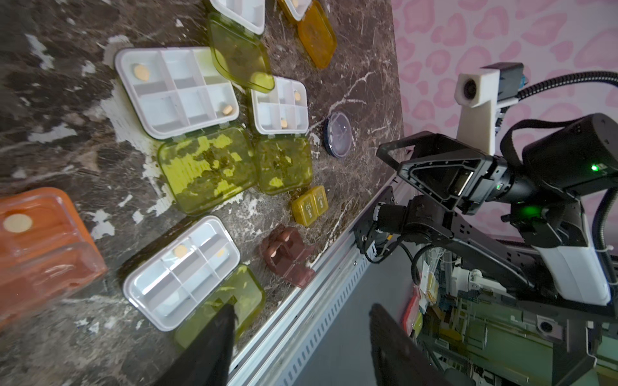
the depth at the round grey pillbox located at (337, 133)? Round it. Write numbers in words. thirty-seven centimetres
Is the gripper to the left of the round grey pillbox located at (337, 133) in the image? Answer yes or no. yes
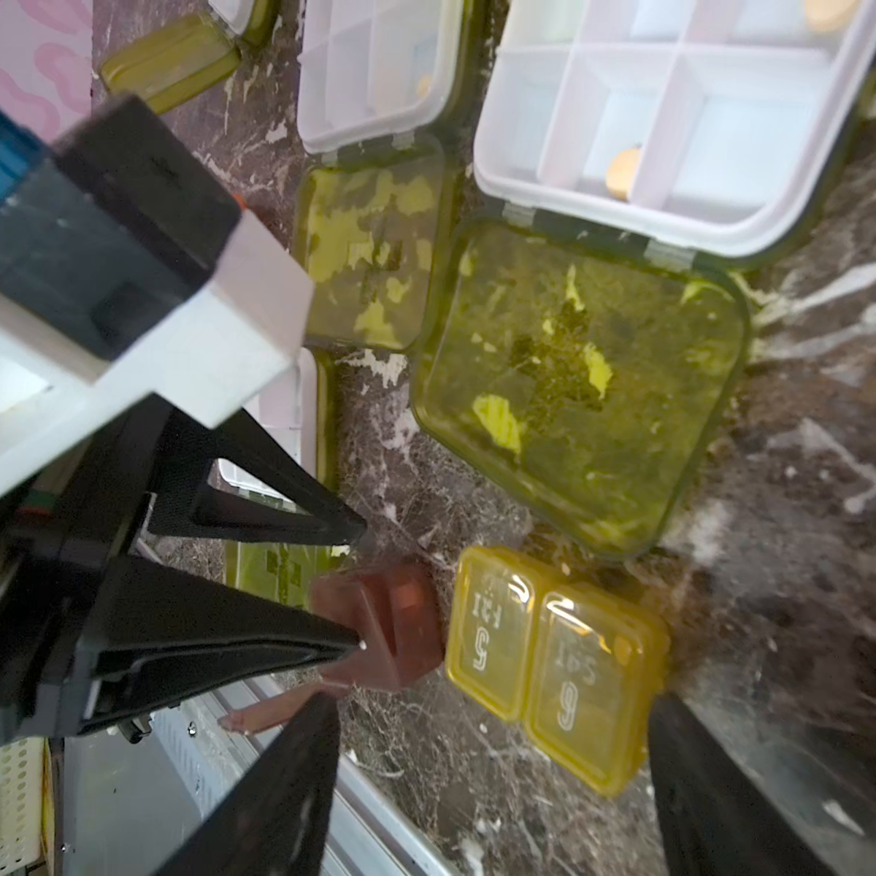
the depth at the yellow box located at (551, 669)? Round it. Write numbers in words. twelve centimetres
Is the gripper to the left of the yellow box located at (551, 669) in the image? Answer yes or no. yes
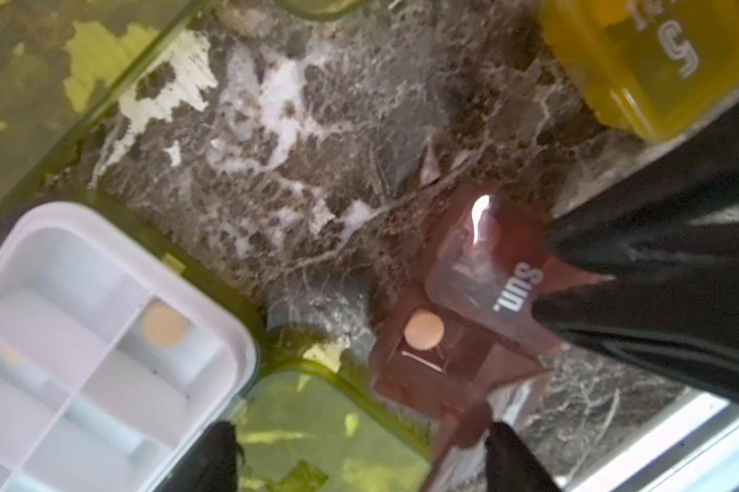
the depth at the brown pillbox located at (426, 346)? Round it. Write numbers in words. eleven centimetres
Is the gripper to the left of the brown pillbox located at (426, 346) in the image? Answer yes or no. yes
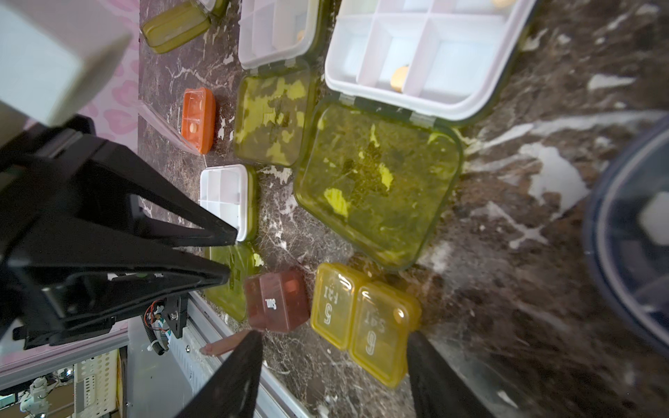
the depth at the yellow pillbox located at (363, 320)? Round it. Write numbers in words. twelve centimetres
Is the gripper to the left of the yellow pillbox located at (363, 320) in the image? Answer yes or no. yes
